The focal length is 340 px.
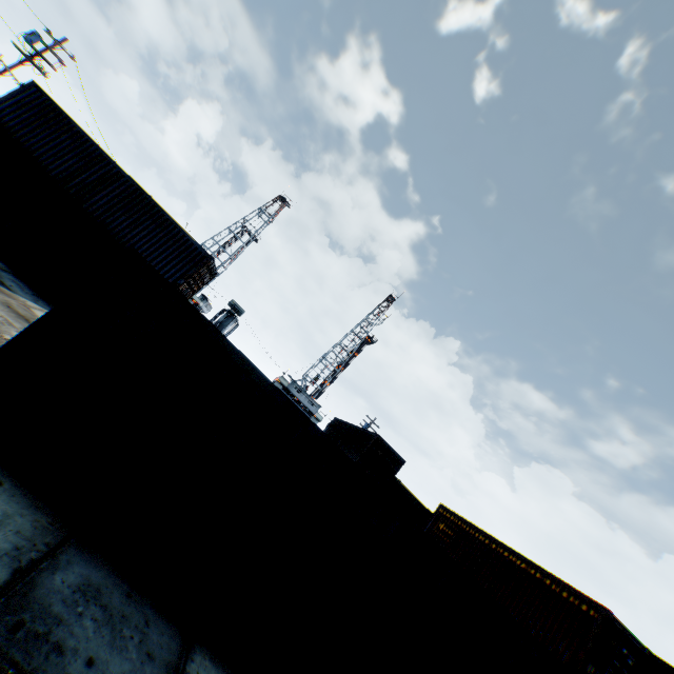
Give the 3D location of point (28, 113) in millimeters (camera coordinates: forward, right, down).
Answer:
(16500, -15082, -10957)

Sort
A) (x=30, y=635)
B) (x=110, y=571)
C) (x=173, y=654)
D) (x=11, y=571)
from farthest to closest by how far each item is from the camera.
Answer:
1. (x=110, y=571)
2. (x=173, y=654)
3. (x=11, y=571)
4. (x=30, y=635)

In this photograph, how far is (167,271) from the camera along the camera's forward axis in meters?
17.1

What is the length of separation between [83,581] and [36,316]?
29.0 feet

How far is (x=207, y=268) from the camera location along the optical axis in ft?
59.9

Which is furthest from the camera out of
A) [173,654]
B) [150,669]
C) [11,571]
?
[173,654]

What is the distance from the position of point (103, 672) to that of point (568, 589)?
60.9 ft

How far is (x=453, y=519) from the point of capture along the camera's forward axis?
74.5 ft

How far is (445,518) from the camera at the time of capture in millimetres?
23328

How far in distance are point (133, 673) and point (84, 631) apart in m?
0.64

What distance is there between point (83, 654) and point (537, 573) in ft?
64.0

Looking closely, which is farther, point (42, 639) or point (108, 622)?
point (108, 622)

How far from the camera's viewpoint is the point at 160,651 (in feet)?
12.5

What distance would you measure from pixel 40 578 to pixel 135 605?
117 centimetres

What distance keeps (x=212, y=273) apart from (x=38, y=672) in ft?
60.3

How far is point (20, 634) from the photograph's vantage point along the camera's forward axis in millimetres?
2857

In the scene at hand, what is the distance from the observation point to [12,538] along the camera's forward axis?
11.5 ft

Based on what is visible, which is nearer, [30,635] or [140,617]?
[30,635]

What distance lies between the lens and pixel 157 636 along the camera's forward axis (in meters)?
3.94

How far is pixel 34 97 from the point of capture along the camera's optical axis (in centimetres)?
1666

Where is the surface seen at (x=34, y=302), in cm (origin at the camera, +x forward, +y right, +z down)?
(1047, -941, -106)

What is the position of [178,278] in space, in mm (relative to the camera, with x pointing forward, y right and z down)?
(17156, -8069, -2976)

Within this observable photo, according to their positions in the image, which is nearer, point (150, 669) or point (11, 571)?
point (11, 571)
